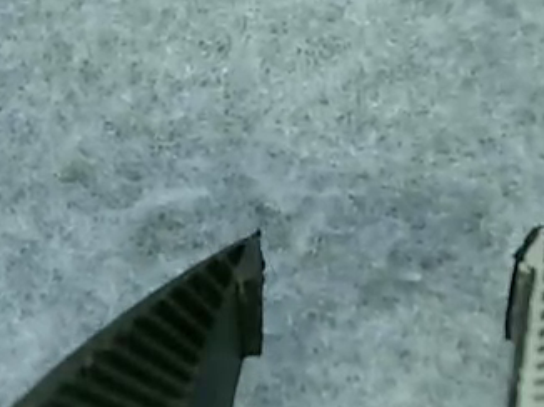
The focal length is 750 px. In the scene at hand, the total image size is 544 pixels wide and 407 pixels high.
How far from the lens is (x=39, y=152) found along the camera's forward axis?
14.8 centimetres

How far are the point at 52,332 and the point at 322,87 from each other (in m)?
0.069

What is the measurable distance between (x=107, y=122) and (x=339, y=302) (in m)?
0.056

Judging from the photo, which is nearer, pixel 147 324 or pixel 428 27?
pixel 147 324

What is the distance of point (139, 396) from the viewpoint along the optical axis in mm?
96

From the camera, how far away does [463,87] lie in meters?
0.135

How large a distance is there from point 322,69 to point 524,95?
3.7cm

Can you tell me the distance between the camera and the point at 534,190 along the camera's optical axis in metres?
0.133

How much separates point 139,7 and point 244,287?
6.2 cm

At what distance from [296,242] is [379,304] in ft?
0.061

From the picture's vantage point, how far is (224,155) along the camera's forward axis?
0.465ft

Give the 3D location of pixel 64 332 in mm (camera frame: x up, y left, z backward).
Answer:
(-24, 39, -145)

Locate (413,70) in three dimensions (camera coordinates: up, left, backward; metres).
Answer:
(0.024, -0.026, -0.137)

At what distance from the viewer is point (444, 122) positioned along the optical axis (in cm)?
13.6

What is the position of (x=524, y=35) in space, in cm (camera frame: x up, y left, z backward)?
(3.0, -4.6, -13.4)

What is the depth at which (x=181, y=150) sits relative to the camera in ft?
0.469

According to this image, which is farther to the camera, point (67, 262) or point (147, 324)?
point (67, 262)

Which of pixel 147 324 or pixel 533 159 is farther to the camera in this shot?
pixel 533 159

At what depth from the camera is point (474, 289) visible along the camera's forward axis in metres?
0.134

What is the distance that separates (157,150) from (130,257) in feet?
0.068

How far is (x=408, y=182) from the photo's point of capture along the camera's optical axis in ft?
0.447
